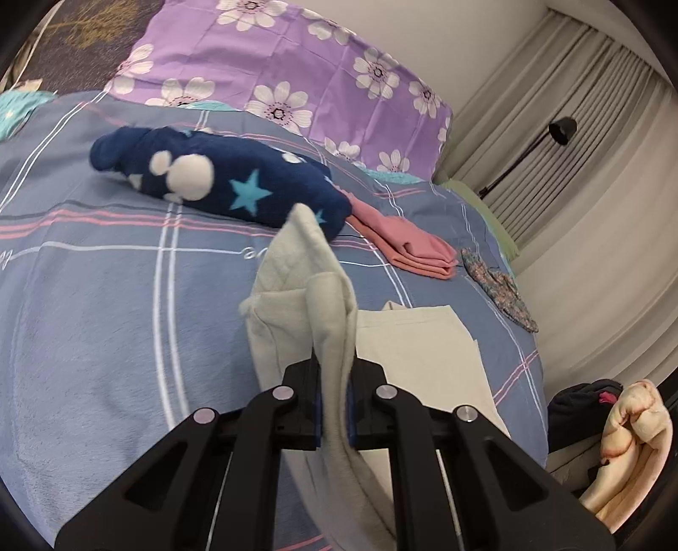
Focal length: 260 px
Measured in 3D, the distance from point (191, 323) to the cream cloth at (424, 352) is 11 in.
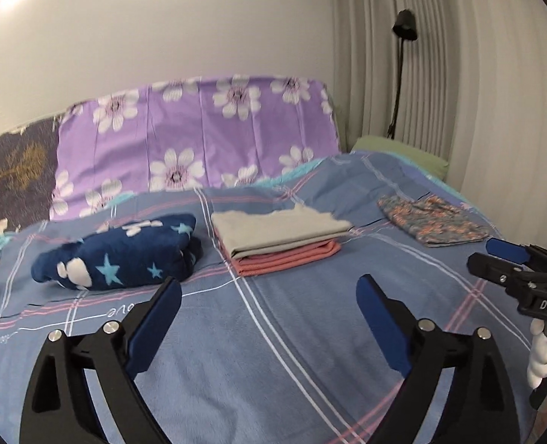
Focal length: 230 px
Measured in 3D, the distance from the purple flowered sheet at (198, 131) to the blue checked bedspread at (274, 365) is 37 in.
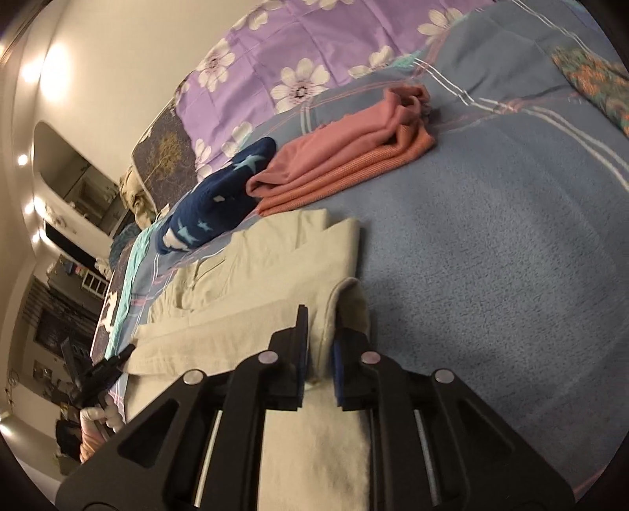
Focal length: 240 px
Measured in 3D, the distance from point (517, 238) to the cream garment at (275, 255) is 7 in.
